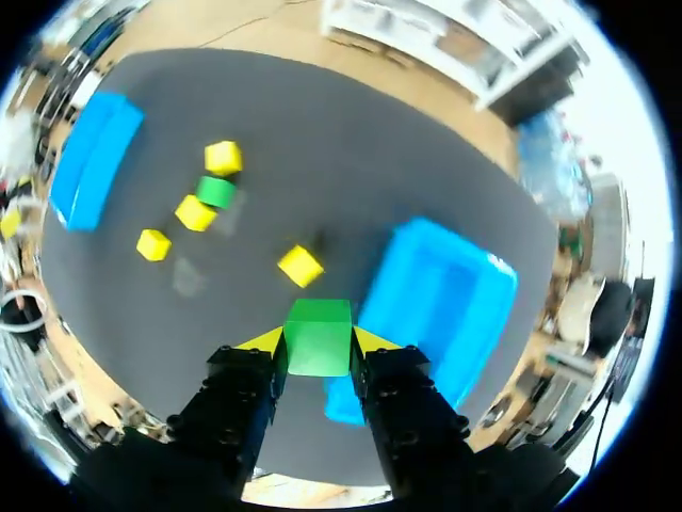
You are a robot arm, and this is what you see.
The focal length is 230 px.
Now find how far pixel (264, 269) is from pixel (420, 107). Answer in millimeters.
1258 mm
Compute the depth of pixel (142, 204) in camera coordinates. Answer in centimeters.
24.7 cm
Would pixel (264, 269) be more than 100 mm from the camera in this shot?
Yep
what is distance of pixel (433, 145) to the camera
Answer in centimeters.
26.0 cm
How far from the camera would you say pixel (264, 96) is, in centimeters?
25.1 cm
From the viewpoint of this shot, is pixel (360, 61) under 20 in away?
Nope
